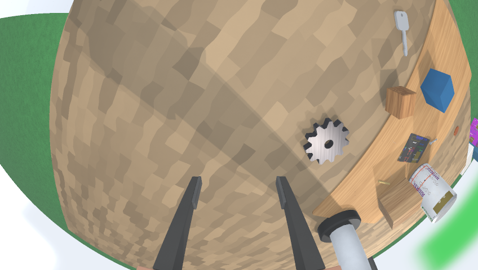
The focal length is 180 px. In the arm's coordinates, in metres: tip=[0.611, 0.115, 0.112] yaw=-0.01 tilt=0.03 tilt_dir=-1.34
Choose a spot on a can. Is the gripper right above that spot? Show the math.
Can: pixel (426, 189)
Going straight down, the gripper lands at: (238, 144)
Offset right in the image ≈ 0.350 m
Offset up in the image ≈ -0.076 m
Image right, in the arm's axes = (cos(yaw), sin(yaw)) = (cos(-0.01), sin(-0.01)) = (1.000, -0.010)
Image up, in the arm's axes = (-sin(yaw), cos(yaw)) = (0.010, 1.000)
Move = offset right × image right + offset up × image up = 0.350 × (1.000, -0.010) + (-0.076) × (0.010, 1.000) = (0.349, -0.080) m
New position = tip + move = (0.611, 0.115) + (0.349, -0.080) = (0.960, 0.035) m
Distance to move = √(0.349² + (-0.080)²) = 0.358 m
Lined up (within 0.02 m)? 0.358 ≥ 0.02, so no
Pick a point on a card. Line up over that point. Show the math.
Card: pixel (414, 149)
Going straight down, the gripper lands at: (238, 144)
Offset right in the image ≈ 0.305 m
Offset up in the image ≈ -0.015 m
Image right, in the arm's axes = (cos(yaw), sin(yaw)) = (cos(-0.01), sin(-0.01)) = (1.000, -0.010)
Image up, in the arm's axes = (-sin(yaw), cos(yaw)) = (0.010, 1.000)
Move = offset right × image right + offset up × image up = 0.305 × (1.000, -0.010) + (-0.015) × (0.010, 1.000) = (0.305, -0.018) m
New position = tip + move = (0.611, 0.115) + (0.305, -0.018) = (0.916, 0.097) m
Distance to move = √(0.305² + (-0.018)²) = 0.306 m
Lined up before moving (within 0.02 m)? 0.306 ≥ 0.02, so no
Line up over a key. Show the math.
Key: pixel (402, 27)
Going straight down, the gripper lands at: (238, 144)
Offset right in the image ≈ 0.193 m
Offset up in the image ≈ 0.159 m
Image right, in the arm's axes = (cos(yaw), sin(yaw)) = (cos(-0.01), sin(-0.01)) = (1.000, -0.010)
Image up, in the arm's axes = (-sin(yaw), cos(yaw)) = (0.010, 1.000)
Move = offset right × image right + offset up × image up = 0.193 × (1.000, -0.010) + 0.159 × (0.010, 1.000) = (0.195, 0.157) m
New position = tip + move = (0.611, 0.115) + (0.195, 0.157) = (0.806, 0.272) m
Distance to move = √(0.195² + 0.157²) = 0.250 m
Lined up before moving (within 0.02 m)? 0.250 ≥ 0.02, so no
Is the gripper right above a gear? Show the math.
Gear: pixel (322, 136)
Going straight down, the gripper lands at: (238, 144)
Offset right in the image ≈ 0.092 m
Offset up in the image ≈ 0.015 m
Image right, in the arm's axes = (cos(yaw), sin(yaw)) = (cos(-0.01), sin(-0.01)) = (1.000, -0.010)
Image up, in the arm's axes = (-sin(yaw), cos(yaw)) = (0.010, 1.000)
Move = offset right × image right + offset up × image up = 0.092 × (1.000, -0.010) + 0.015 × (0.010, 1.000) = (0.092, 0.014) m
New position = tip + move = (0.611, 0.115) + (0.092, 0.014) = (0.703, 0.129) m
Distance to move = √(0.092² + 0.014²) = 0.093 m
Lined up (within 0.02 m)? 0.093 ≥ 0.02, so no
